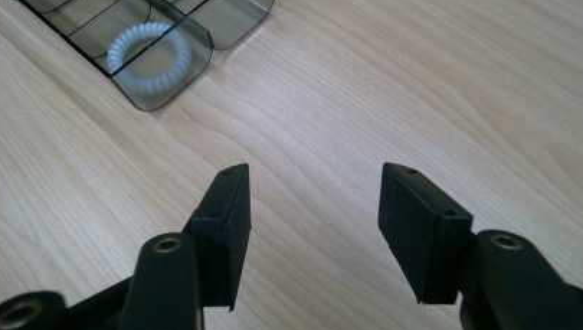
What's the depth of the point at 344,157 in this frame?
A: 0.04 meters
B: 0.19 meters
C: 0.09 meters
B
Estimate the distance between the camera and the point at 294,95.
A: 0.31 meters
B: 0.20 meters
B
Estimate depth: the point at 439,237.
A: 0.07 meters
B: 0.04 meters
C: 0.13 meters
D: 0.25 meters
A
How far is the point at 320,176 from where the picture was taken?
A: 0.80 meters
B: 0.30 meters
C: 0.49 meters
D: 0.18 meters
D
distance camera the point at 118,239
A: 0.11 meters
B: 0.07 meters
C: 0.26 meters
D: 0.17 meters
D
